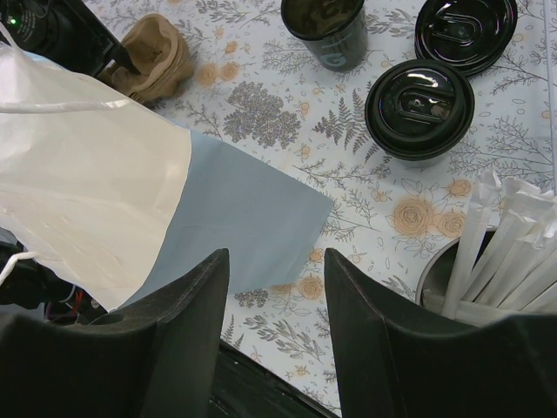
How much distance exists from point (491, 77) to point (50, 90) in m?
0.403

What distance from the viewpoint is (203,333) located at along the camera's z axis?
0.100 m

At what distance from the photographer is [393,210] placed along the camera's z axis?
0.383m

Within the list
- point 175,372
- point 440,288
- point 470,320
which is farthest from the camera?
point 440,288

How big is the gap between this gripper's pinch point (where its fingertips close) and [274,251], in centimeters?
17.0

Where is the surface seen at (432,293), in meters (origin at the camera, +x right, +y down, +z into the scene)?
(0.154, 0.080, 0.340)

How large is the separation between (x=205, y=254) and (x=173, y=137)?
84 millimetres

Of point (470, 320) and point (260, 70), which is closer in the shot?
point (470, 320)

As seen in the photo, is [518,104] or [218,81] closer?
[518,104]

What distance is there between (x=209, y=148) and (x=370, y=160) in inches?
10.48

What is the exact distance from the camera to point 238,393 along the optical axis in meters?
0.429

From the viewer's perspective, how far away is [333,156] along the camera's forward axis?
1.382ft

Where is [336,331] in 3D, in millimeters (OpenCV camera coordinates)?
(20, 40, 116)

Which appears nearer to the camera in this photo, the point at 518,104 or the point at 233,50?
the point at 518,104

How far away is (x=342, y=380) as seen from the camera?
107 millimetres

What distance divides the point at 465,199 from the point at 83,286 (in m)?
0.351

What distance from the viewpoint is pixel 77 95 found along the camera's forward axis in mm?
200

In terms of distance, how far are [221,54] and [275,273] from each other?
35.6 cm

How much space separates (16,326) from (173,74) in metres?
0.504

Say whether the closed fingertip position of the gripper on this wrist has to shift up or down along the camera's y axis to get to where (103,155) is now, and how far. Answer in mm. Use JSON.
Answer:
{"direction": "up", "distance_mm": 51}

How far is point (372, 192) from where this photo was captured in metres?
0.396

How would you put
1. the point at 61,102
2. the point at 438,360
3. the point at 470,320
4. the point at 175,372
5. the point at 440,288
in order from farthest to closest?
the point at 440,288 → the point at 470,320 → the point at 61,102 → the point at 175,372 → the point at 438,360

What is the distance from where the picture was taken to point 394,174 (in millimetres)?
388

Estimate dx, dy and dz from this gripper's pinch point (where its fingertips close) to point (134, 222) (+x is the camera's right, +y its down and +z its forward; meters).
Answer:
(-0.075, -0.014, 0.031)

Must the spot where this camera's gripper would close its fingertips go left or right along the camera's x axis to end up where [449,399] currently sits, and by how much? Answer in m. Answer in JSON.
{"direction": "right", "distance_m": 0.025}

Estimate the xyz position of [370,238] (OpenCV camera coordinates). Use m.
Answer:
(0.104, 0.029, 0.390)

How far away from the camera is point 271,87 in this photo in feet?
1.549
